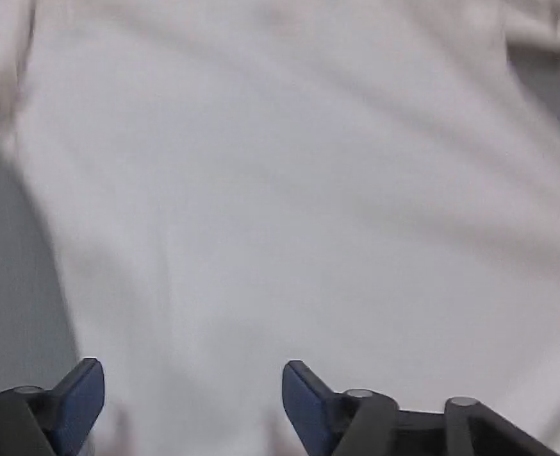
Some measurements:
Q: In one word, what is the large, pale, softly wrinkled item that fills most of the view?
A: Cloth
Q: What distance separates pixel x=408, y=172 from the camera (inches)?
A: 12.3 inches
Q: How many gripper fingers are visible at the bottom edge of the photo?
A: There are two gripper fingers visible.
Q: Pixel x=449, y=96 closer than 8 inches to the lens? True or false?
A: false
Q: What's the camera's distance to pixel x=236, y=421 (inches)?
A: 8.2 inches
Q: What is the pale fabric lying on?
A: The pale fabric is lying on a grey surface.
